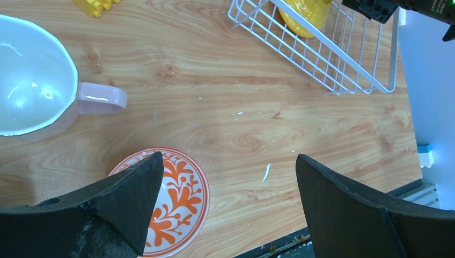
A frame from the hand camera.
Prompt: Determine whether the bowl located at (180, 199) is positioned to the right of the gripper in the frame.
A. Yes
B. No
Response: B

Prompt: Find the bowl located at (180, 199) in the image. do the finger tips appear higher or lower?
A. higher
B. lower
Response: A

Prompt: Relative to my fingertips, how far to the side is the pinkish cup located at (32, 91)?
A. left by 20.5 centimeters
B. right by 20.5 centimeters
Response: A

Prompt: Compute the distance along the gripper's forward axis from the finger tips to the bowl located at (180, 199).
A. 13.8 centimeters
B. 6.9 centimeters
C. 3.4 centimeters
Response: C

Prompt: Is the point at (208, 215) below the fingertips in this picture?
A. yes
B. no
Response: A

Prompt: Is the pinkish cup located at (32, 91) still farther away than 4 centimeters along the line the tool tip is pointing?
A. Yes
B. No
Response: A

